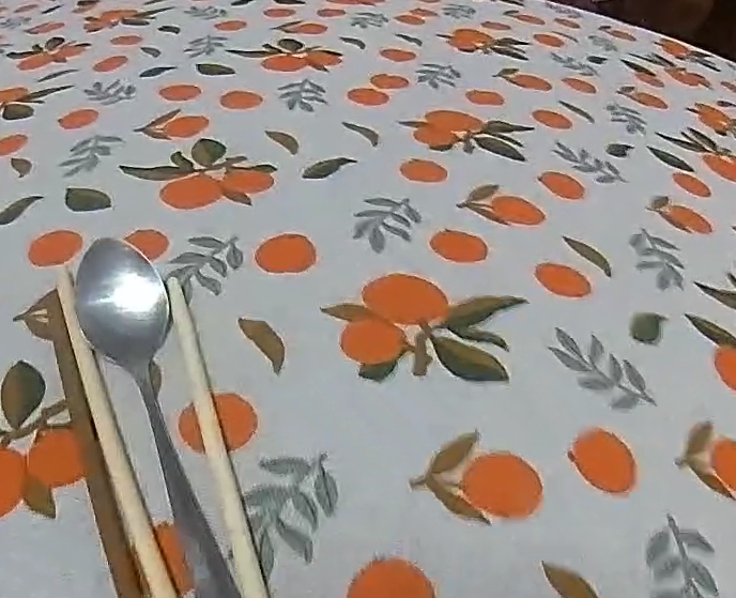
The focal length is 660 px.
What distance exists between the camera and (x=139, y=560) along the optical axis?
143mm

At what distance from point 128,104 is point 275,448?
22.8 cm

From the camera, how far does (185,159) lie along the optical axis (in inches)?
10.84

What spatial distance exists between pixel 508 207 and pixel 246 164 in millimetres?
108

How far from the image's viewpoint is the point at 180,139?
28.9cm

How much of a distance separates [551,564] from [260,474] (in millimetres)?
79

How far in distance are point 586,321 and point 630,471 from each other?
0.197 feet

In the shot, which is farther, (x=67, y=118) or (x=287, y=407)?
(x=67, y=118)

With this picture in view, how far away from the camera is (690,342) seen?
21.9 cm

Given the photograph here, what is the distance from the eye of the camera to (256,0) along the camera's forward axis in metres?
0.454

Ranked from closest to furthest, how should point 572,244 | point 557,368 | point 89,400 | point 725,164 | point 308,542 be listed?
point 308,542
point 89,400
point 557,368
point 572,244
point 725,164

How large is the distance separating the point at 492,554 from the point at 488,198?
6.15 inches

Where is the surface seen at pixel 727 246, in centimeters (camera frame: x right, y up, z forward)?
(16.3, 3.3, 27.1)

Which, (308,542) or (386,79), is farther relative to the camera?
(386,79)

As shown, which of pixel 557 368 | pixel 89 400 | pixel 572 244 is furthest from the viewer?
pixel 572 244

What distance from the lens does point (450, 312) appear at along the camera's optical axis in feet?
0.706

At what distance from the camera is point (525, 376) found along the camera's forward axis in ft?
0.649

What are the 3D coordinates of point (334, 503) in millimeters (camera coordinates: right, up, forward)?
(-8, -51, 160)

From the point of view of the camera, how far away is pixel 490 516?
0.161m

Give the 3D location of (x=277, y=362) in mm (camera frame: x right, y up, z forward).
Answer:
(-27, -18, 193)

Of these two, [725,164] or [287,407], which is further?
[725,164]

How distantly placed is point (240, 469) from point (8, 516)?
0.212 ft

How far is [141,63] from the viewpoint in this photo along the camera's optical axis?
0.359m
